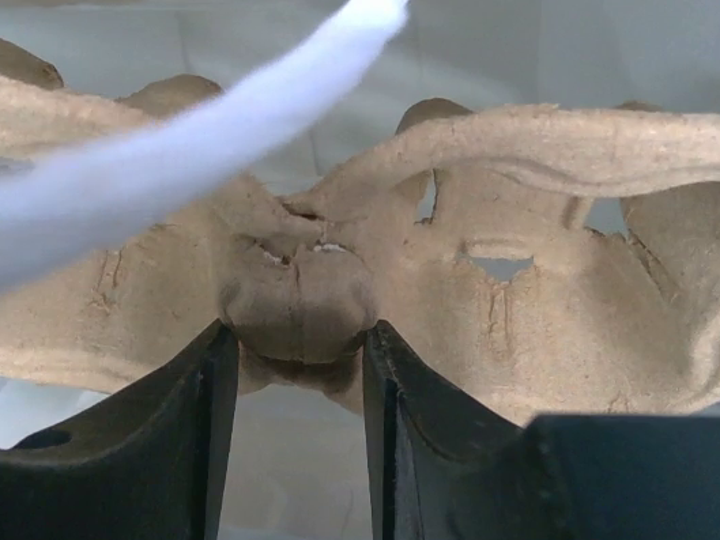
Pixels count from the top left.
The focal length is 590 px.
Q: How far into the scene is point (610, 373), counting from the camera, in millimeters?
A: 145
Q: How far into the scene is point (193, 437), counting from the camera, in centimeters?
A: 9.4
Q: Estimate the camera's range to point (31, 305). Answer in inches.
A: 6.1
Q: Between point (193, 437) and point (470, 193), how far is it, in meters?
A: 0.086
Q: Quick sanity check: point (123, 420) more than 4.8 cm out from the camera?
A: Yes.
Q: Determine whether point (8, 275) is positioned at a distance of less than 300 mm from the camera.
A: Yes.
